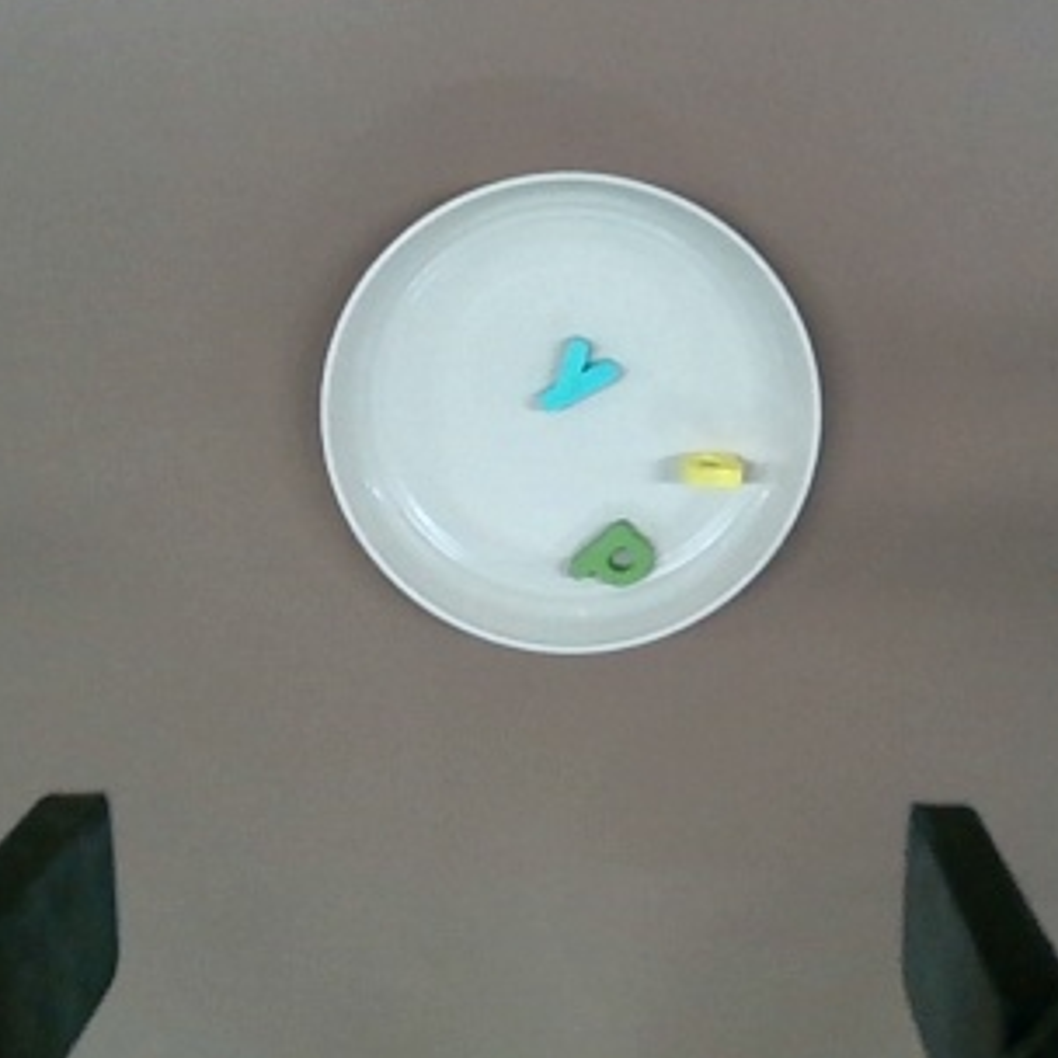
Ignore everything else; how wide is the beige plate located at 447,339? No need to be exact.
20 centimeters.

